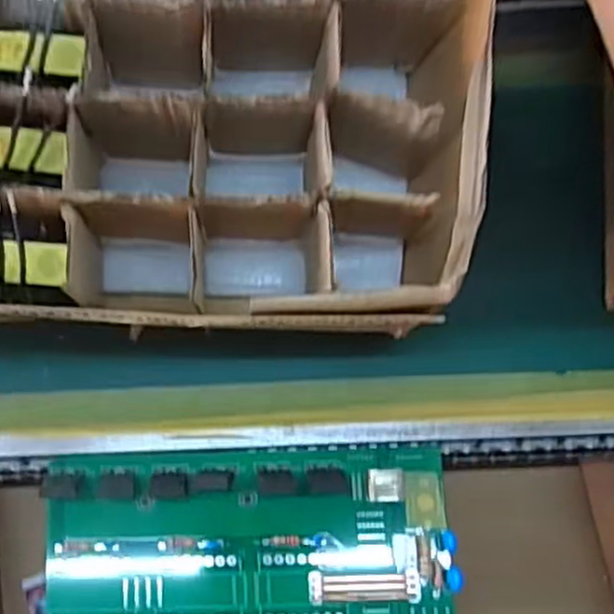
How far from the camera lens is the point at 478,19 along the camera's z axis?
0.959 feet

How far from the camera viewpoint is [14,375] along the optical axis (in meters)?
0.307

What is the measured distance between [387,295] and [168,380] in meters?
0.109

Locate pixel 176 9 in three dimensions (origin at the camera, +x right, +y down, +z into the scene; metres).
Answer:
(-0.051, -0.111, 0.286)

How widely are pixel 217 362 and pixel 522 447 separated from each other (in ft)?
0.480

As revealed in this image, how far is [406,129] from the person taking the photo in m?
0.290

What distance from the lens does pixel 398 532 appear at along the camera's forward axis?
0.311 m

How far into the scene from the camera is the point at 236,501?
310 mm

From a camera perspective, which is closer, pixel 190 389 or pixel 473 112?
pixel 473 112

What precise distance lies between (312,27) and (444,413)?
17.0 cm

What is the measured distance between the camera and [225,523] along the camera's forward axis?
12.00 inches

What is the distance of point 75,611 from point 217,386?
4.63 inches

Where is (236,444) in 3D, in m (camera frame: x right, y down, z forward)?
(-0.032, 0.063, 0.315)

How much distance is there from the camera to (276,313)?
26.1 cm

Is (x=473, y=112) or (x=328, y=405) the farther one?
(x=328, y=405)

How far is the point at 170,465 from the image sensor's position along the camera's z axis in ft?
1.018

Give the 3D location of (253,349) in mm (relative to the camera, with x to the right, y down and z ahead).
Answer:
(-25, 21, 330)

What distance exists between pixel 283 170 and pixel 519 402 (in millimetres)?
153

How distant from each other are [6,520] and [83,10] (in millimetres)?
273

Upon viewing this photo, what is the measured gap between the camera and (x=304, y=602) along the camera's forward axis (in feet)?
0.974
